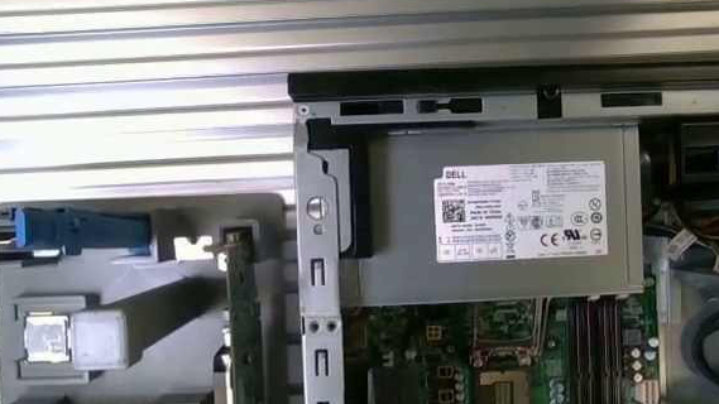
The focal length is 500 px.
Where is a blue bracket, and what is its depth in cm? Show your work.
Location: (70, 230)
Edges: (82, 210), (82, 249)
Apparent size = 249 - 210 = 39 px
Physical size ≈ 2.0 cm
Depth = focal length × physical size / apparent size = 500 × 2.0 / 39 = 25.6 cm
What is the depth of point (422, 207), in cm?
22.3
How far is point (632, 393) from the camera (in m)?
0.367
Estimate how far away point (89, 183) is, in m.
0.378
